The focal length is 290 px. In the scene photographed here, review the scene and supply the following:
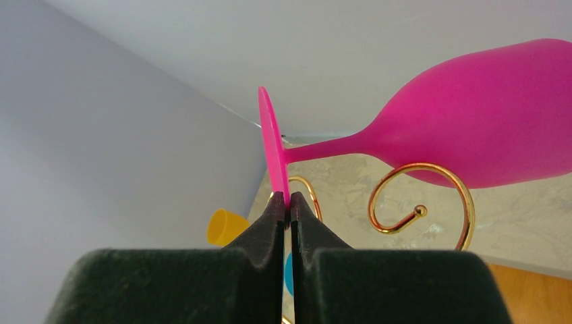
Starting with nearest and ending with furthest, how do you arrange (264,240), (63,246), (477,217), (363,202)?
(264,240) → (477,217) → (363,202) → (63,246)

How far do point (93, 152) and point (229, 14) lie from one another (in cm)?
50.1

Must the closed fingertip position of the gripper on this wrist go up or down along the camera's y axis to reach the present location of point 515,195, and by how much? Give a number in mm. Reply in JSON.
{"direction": "down", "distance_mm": 24}

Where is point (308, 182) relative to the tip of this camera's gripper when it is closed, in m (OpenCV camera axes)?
(0.043, 0.023, 0.572)

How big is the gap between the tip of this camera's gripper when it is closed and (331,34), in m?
0.298

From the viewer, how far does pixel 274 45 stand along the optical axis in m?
0.453

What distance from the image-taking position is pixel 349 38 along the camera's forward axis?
1.222ft

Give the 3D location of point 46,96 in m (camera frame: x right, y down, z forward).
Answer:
(-0.534, -0.154, 0.630)

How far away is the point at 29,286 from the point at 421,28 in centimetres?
88.4

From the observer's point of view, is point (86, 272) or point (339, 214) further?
point (339, 214)

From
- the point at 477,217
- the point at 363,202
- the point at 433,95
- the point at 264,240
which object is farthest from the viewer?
the point at 363,202

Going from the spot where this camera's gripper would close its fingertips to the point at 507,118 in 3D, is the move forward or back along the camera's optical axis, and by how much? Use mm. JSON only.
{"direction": "back", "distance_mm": 23}

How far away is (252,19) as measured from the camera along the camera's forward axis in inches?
16.03

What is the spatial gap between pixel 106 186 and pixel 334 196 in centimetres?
55.1

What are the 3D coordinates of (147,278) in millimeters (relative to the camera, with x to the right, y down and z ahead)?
(-16, 12, 32)

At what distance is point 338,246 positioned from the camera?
0.079 metres

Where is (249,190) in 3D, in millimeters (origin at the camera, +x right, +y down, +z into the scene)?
(-135, 73, 935)

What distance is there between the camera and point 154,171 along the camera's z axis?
76.8 cm

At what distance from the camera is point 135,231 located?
753mm

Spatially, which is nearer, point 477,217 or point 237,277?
point 237,277

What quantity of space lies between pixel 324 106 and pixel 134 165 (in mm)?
500

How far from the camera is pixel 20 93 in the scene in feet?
1.990

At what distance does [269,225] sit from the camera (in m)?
0.097

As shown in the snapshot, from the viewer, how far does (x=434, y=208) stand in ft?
1.572

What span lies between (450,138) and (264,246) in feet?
0.352

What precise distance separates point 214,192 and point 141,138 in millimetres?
247

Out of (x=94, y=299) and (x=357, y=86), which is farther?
(x=357, y=86)
